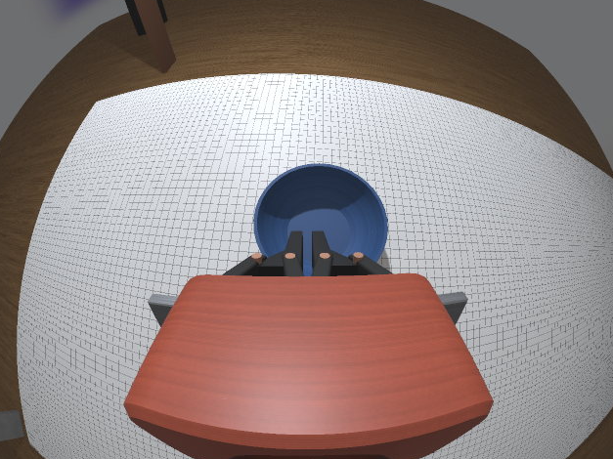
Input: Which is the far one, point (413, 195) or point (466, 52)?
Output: point (466, 52)
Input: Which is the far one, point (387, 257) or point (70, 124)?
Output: point (70, 124)
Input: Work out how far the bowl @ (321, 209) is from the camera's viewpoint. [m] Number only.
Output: 0.231
